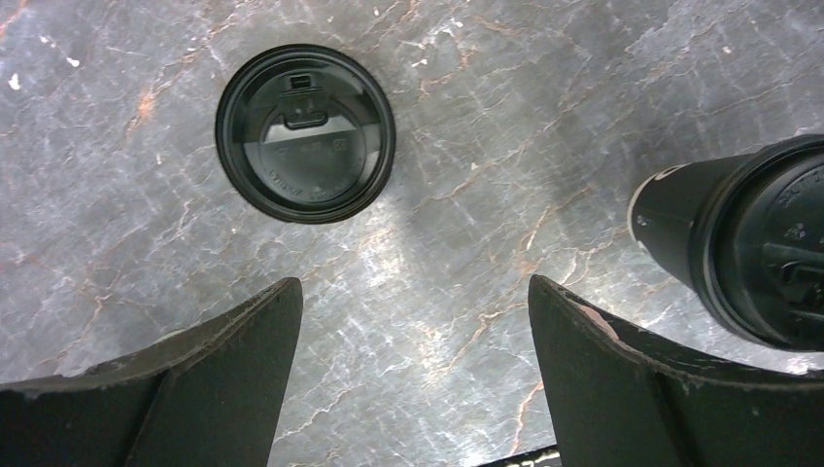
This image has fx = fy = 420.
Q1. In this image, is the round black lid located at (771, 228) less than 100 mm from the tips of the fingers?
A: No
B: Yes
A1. A

